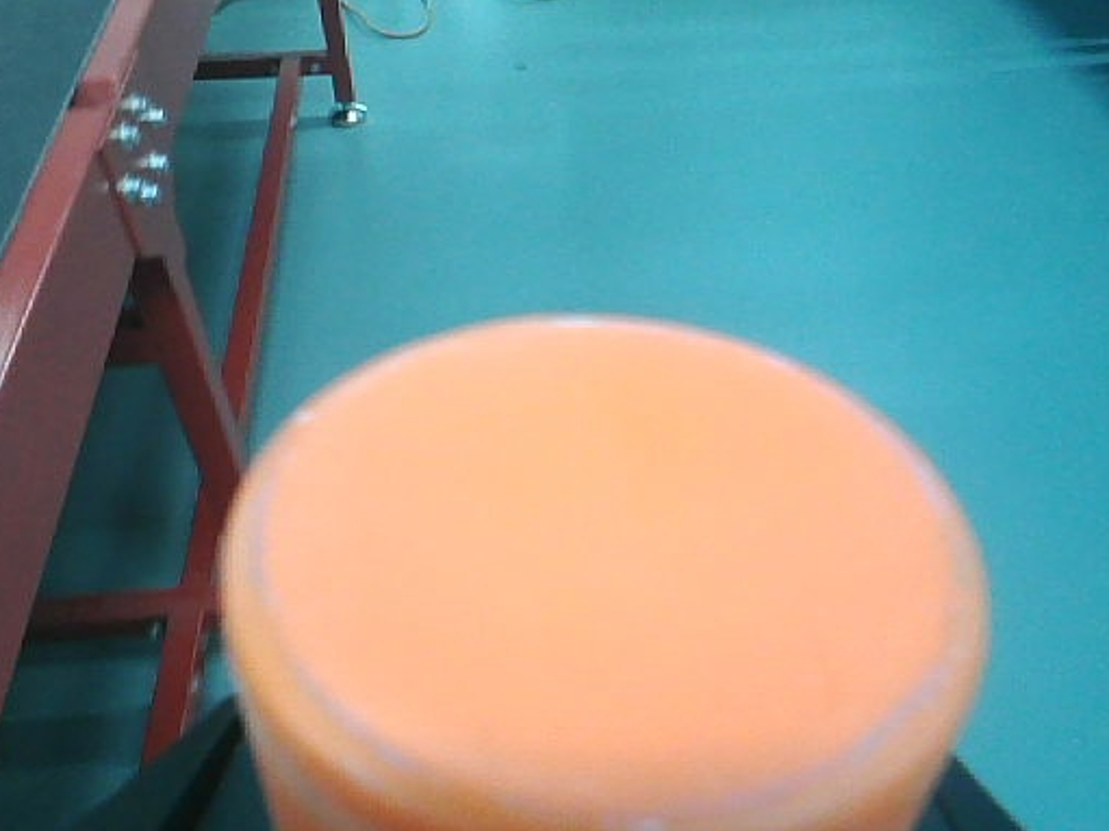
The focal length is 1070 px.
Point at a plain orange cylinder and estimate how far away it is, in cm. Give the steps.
Location: (606, 621)
Opposite edges: (235, 668), (982, 668)
Size in pixels = 982 - 235 = 747 px
Real size ~ 5.1 cm
Distance = focal length * real size / size in pixels = 1070 * 5.1 / 747 = 7.3 cm
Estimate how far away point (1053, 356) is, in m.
1.683
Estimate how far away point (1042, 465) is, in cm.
153.0
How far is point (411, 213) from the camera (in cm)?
195.3
